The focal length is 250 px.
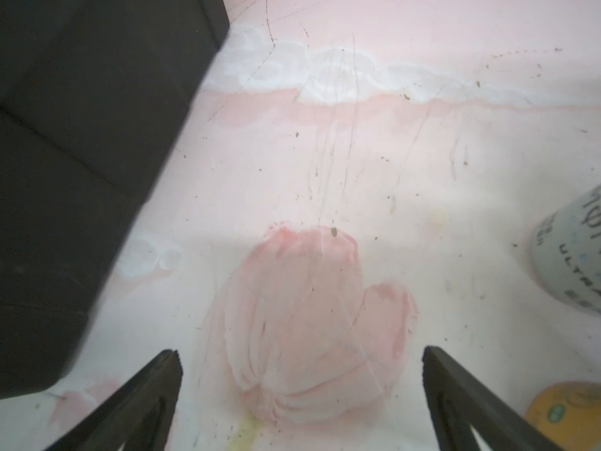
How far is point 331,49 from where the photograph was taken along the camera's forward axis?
0.799 feet

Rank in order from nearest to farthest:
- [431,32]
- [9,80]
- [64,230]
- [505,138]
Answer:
[9,80], [64,230], [505,138], [431,32]

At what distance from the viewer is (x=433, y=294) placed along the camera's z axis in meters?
0.15

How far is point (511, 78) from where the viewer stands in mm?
202

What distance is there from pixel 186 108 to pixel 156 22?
6.0 cm

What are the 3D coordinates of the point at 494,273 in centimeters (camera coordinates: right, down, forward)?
(11.3, 2.6, 14.9)

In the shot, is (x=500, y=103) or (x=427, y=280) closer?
(x=427, y=280)

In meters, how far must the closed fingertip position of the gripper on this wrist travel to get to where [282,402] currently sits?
0.06

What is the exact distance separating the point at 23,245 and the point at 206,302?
93mm

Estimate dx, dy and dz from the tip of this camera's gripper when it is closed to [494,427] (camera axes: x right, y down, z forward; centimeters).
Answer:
(4.8, -0.2, -3.3)

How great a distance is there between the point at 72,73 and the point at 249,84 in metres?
0.14

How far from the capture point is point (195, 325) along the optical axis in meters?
0.16

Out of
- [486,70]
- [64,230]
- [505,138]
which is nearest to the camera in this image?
[64,230]

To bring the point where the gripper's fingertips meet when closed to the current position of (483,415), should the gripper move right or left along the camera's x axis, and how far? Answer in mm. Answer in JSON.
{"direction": "right", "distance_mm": 47}

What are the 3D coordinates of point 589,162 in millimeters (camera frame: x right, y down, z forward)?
(192, -39, 167)

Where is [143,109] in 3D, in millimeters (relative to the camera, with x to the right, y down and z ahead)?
(-111, -77, 177)

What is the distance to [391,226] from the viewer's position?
0.17 meters

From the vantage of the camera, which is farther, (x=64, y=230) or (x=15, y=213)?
(x=64, y=230)

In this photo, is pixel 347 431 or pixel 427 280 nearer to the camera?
pixel 347 431

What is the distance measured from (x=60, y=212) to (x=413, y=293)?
0.20 meters

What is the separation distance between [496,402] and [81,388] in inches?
8.21

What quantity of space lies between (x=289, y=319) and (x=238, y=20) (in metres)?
0.31

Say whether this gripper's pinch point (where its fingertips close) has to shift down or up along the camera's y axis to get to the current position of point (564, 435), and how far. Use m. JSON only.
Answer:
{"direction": "down", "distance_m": 0.027}

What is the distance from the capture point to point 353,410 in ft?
0.43

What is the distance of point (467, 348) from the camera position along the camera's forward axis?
136mm

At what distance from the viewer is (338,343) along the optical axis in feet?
0.48

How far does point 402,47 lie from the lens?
0.23 metres
